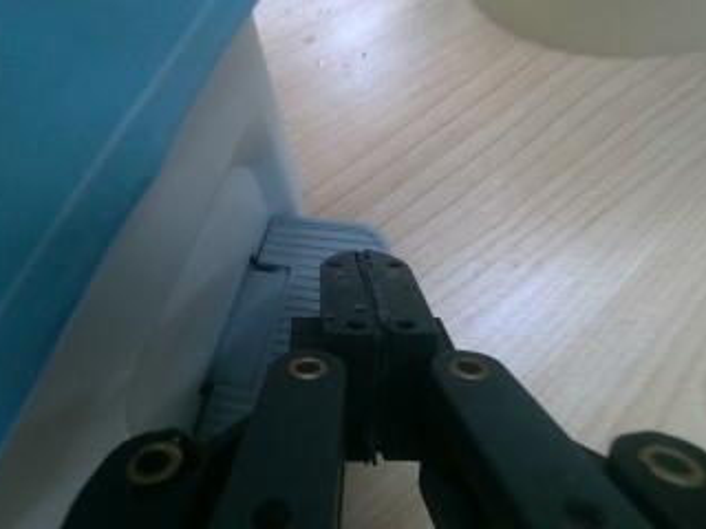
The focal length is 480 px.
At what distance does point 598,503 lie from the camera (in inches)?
1.92

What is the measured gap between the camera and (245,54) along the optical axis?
0.321 ft

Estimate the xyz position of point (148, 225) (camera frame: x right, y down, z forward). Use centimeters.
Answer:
(-3.6, -0.7, 8.0)

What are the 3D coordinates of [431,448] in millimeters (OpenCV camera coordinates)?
(12, 28, 75)

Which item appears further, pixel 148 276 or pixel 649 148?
pixel 649 148

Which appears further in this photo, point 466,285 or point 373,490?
point 466,285

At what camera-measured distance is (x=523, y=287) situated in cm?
15.3

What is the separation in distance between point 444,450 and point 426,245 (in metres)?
0.10

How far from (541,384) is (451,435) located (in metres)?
0.09

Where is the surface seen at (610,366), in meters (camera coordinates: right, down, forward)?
(0.071, 0.028, 0.138)

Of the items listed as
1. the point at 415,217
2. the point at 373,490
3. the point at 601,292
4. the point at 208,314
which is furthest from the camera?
the point at 415,217

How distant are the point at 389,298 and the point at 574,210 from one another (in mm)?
106

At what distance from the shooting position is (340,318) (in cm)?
8.0

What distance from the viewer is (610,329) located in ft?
0.47

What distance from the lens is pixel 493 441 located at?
57mm

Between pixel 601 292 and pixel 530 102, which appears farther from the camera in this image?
pixel 530 102

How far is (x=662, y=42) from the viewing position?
0.19 metres

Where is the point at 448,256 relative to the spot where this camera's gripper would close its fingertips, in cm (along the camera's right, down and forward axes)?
(3.2, -1.0, 4.8)

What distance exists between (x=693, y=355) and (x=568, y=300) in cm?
3.3

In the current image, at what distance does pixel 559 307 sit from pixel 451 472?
9.6 cm

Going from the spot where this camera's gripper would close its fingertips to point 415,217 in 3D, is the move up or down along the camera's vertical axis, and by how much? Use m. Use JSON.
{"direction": "up", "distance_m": 0.024}

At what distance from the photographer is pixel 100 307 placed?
73 millimetres

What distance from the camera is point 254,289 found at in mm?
119

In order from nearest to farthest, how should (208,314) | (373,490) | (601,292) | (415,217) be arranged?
(208,314) < (373,490) < (601,292) < (415,217)

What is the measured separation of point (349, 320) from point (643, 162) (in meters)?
0.14

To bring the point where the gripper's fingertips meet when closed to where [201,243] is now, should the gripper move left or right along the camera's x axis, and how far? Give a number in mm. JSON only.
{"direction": "left", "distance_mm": 32}

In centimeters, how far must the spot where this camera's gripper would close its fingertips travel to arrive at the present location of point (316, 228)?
2.8
